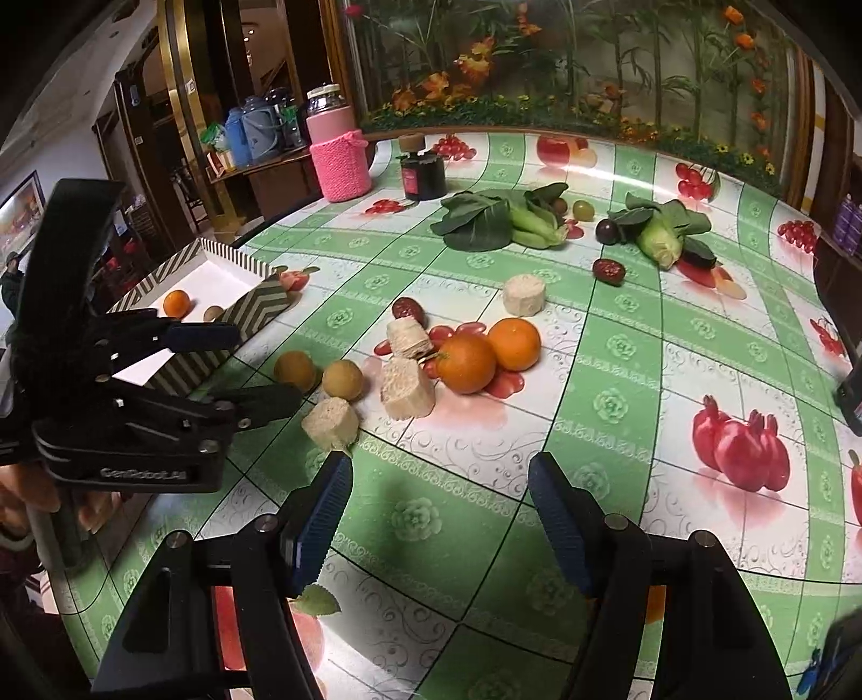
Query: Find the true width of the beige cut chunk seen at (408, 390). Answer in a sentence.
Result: It's about 0.027 m across.
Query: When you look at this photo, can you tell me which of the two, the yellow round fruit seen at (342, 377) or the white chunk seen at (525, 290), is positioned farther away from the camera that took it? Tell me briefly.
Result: The white chunk.
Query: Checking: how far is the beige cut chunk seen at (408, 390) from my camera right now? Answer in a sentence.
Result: Its depth is about 0.162 m.
